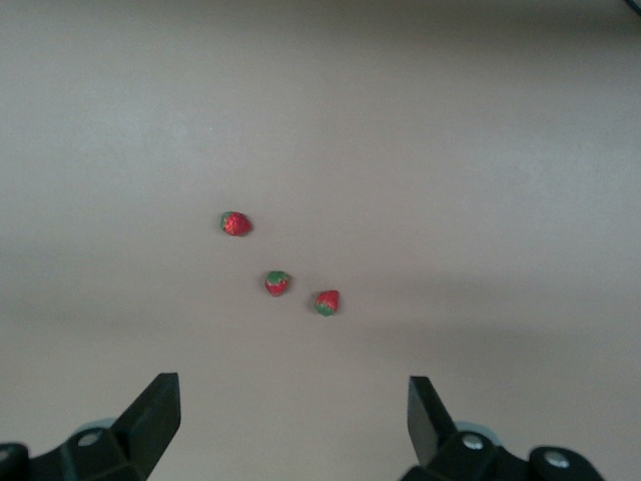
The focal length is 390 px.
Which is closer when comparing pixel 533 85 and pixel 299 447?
pixel 533 85

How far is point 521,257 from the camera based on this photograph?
21.52 inches

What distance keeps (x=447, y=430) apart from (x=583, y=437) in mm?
636

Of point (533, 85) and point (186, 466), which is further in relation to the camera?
point (186, 466)

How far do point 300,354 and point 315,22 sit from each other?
45.5cm

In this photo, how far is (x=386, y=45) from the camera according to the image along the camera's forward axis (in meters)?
0.509

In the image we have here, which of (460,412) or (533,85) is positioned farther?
(460,412)

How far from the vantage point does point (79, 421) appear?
571mm

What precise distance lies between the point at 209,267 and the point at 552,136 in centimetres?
50.6

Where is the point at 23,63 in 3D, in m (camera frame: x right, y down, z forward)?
(-0.396, -0.236, 0.508)

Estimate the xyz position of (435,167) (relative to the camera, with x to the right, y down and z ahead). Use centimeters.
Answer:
(15.4, -10.2, 53.0)

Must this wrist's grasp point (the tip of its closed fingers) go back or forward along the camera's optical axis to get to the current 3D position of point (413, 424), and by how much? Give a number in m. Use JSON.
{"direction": "back", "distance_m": 0.025}

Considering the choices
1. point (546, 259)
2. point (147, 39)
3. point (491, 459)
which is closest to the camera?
point (491, 459)

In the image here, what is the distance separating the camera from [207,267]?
1.789 ft

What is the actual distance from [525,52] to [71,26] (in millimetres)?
599

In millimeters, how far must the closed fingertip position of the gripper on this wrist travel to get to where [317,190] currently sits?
392

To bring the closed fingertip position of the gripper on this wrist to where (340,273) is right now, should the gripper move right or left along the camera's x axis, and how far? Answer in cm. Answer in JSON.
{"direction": "right", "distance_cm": 3.5}

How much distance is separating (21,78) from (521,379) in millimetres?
814

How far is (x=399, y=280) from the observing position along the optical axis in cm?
55.0

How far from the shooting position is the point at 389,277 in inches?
21.64

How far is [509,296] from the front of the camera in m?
0.554

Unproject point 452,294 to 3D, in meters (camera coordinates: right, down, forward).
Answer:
(0.185, 0.074, 0.553)

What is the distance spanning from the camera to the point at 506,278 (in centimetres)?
55.1

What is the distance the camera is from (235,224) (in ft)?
1.680

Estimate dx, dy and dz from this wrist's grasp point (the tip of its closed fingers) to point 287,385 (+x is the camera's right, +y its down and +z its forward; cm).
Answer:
(-4.1, 15.0, 40.4)

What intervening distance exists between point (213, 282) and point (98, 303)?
16.9 centimetres

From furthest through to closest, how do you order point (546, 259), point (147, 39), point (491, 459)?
1. point (546, 259)
2. point (147, 39)
3. point (491, 459)
